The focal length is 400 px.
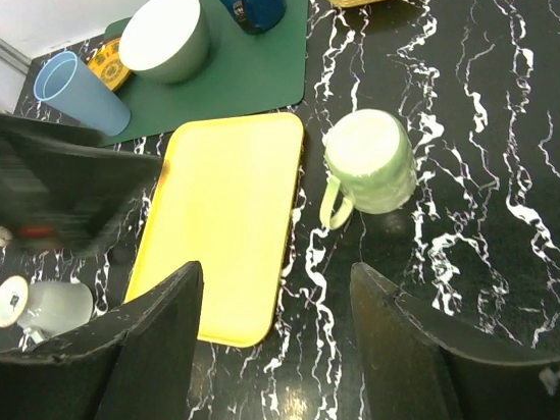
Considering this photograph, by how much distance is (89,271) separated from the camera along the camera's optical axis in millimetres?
603

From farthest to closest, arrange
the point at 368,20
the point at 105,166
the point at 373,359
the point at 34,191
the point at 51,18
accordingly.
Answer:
the point at 51,18
the point at 368,20
the point at 105,166
the point at 34,191
the point at 373,359

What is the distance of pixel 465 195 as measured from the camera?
0.421m

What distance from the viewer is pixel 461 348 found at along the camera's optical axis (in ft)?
0.235

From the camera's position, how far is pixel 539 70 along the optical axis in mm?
438

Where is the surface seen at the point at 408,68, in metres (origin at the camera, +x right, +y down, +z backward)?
(0.162, -0.178, -0.506)

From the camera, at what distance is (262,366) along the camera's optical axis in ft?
1.448

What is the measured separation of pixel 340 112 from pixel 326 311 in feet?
0.837

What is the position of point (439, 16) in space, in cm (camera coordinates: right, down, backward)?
(20.5, -24.9, -51.6)

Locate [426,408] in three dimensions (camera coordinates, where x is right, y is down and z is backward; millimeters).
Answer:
(27, 36, -72)

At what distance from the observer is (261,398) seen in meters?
0.429

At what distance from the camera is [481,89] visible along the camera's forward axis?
17.99 inches

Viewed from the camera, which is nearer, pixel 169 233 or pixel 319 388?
pixel 319 388

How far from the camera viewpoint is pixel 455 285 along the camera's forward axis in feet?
1.288

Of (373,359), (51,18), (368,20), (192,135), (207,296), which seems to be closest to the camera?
(373,359)

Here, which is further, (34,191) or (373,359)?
(34,191)

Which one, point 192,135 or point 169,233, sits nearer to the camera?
point 169,233

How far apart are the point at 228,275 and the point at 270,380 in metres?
0.135

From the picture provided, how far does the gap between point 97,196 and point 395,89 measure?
1.303 ft

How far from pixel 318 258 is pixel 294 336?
0.303 ft

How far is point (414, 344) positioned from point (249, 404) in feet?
1.329

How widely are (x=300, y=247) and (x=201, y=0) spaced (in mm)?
528

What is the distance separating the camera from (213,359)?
46.9 centimetres
